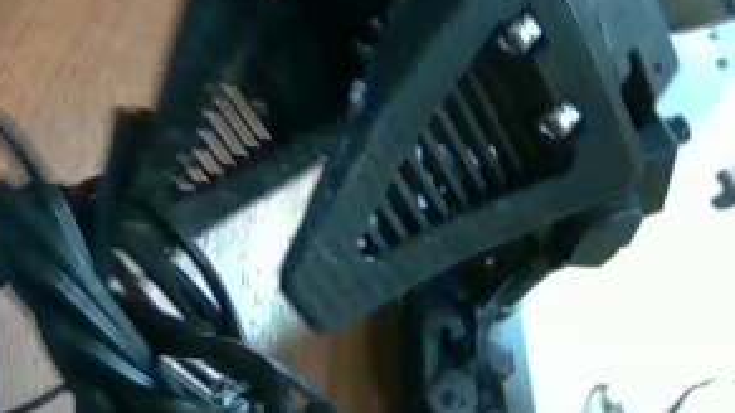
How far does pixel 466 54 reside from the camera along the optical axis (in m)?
0.143

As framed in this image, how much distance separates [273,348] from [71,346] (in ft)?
0.917

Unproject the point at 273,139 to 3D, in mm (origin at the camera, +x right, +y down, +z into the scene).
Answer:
(-26, -18, 217)

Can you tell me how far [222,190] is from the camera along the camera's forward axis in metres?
0.202

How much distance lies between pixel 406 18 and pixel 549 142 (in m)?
0.039

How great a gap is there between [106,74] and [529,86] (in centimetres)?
35.4

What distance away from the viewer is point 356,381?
1.402ft

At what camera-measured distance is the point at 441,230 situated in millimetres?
153

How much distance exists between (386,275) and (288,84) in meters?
0.082

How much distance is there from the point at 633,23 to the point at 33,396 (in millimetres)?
277

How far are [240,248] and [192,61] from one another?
9.58 inches

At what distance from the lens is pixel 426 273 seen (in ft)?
0.511

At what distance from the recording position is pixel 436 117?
0.149 metres

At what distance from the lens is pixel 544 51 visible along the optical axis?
15.2 cm

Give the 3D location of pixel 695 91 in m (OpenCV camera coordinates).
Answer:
(0.144, -0.051, 0.371)

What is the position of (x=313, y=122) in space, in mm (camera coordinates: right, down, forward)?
(-15, -23, 221)

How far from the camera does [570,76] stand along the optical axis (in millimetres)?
155

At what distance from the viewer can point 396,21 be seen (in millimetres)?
147
